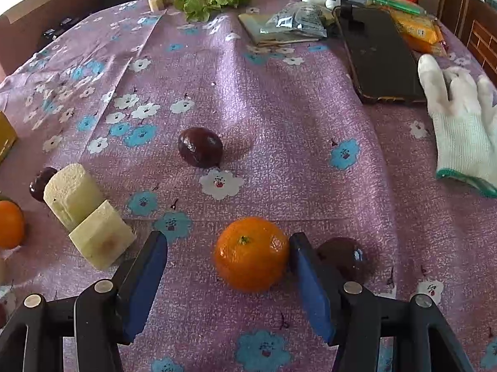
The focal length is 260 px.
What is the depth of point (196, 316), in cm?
11.1
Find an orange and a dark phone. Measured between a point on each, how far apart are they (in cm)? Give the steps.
Orange: pixel (251, 254), depth ≈ 10.3 cm
Dark phone: pixel (383, 64), depth ≈ 19.1 cm
Offset across the image ≈ 19.2 cm
Depth offset = 19.1 - 10.3 = 8.8 cm
Total distance = √(offset across the image² + depth offset²) = √(19.2² + 8.8²) = 21.1 cm
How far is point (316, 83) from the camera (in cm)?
20.6
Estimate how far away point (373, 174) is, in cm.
12.9
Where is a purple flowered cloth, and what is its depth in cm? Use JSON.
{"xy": [316, 162], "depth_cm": 15.7}
